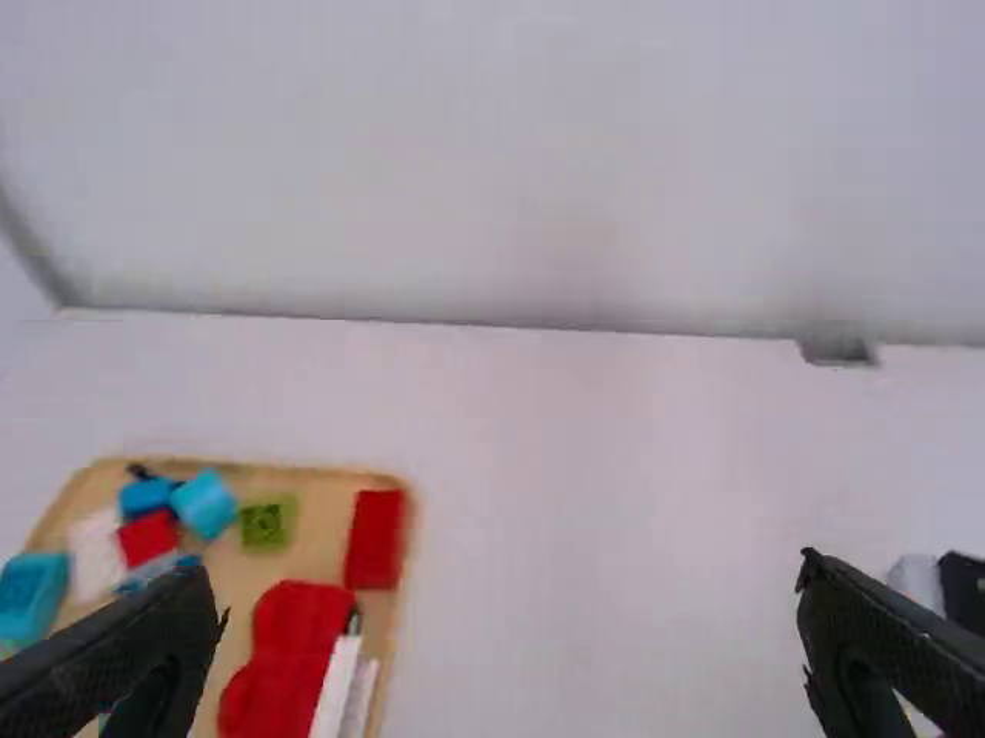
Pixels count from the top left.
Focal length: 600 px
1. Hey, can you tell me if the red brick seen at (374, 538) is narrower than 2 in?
yes
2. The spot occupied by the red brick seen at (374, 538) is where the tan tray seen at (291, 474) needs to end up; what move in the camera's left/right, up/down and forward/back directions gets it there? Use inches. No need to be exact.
right 3, down 1, back 2
